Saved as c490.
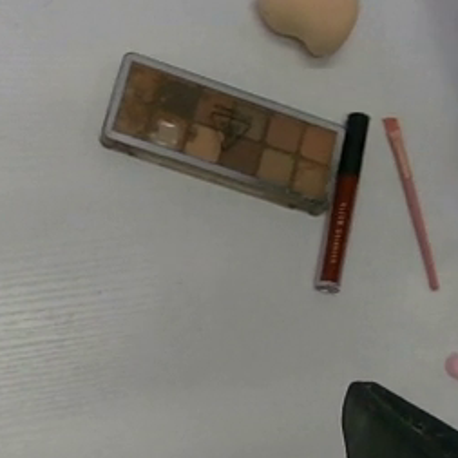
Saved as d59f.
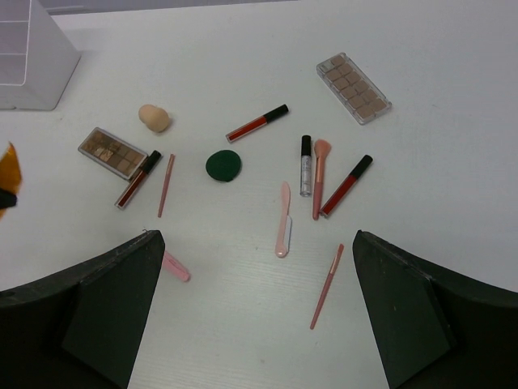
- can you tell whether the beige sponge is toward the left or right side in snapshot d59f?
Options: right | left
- left
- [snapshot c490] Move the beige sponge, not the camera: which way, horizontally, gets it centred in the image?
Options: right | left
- left
